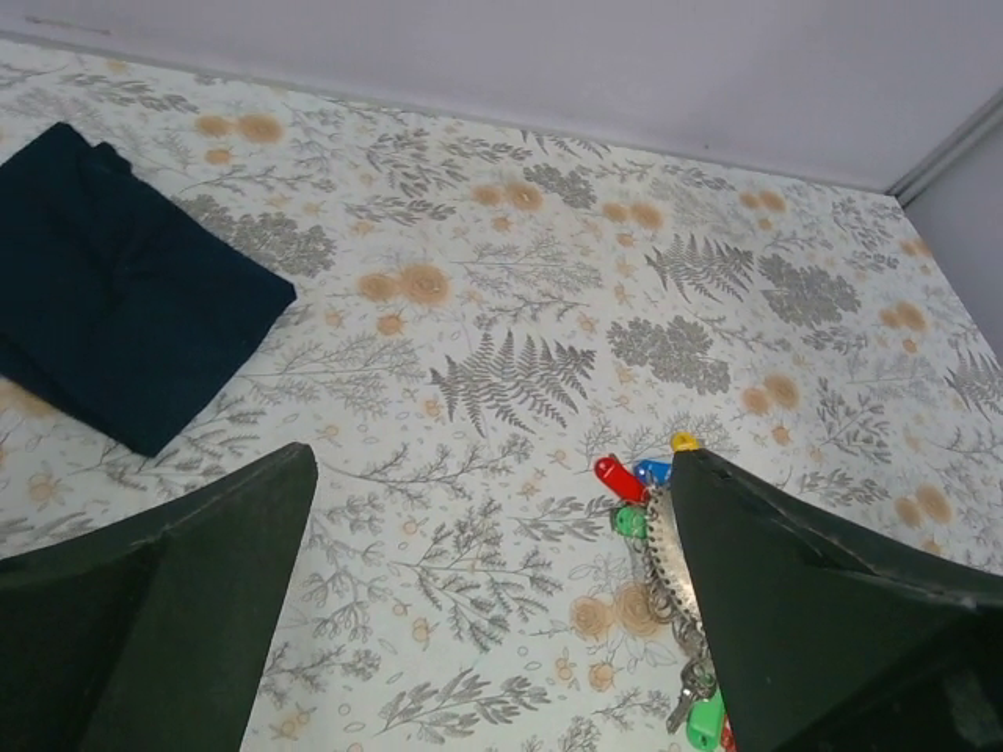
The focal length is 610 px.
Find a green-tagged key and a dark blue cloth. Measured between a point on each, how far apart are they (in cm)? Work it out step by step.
Green-tagged key: pixel (706, 721), depth ≈ 41.2 cm
Dark blue cloth: pixel (133, 312), depth ≈ 39.6 cm
Offset across the image ≈ 47.1 cm
Depth offset = 41.2 - 39.6 = 1.6 cm
Straight-line distance = sqrt(offset across the image^2 + depth offset^2) = sqrt(47.1^2 + 1.6^2) = 47.1 cm
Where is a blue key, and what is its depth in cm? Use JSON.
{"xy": [652, 473], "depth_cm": 49.6}
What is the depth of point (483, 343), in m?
0.518
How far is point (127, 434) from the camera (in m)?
0.378
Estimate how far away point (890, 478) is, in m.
0.592
